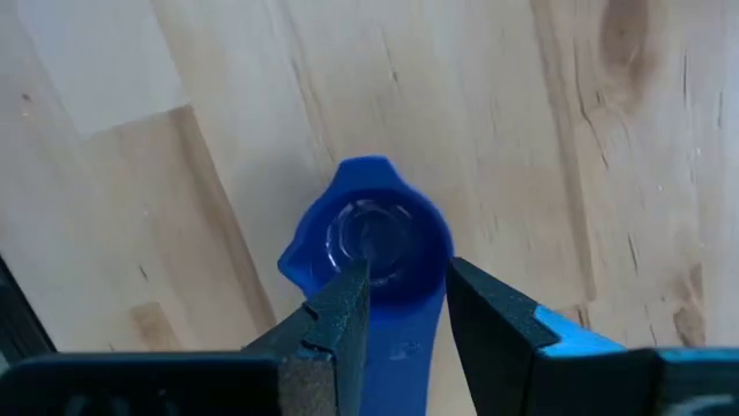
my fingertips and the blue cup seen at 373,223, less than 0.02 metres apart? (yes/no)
no
